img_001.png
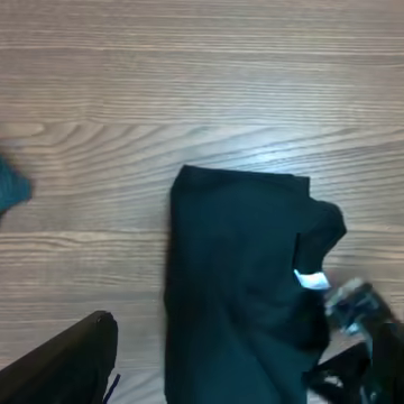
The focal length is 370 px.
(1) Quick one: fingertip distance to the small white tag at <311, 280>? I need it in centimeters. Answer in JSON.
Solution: {"estimate_cm": 33.0}
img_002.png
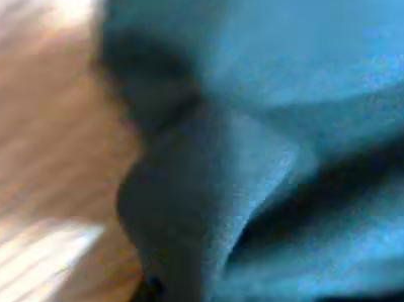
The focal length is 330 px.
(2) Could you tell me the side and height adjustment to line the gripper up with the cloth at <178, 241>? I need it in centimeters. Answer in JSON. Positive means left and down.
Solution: {"left_cm": -0.4, "down_cm": -1.2}
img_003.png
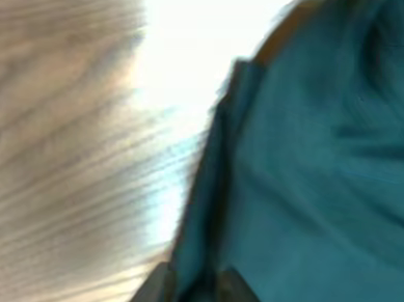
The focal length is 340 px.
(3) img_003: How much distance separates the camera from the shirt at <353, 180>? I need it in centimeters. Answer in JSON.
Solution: {"estimate_cm": 18.8}
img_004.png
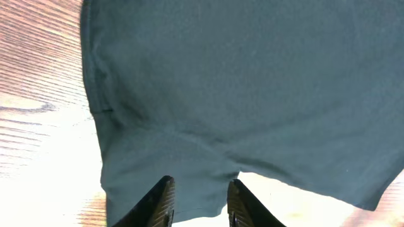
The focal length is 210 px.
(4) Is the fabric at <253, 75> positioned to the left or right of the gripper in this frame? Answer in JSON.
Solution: {"estimate": "right"}
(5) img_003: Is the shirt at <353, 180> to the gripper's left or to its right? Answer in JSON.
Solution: {"estimate": "right"}
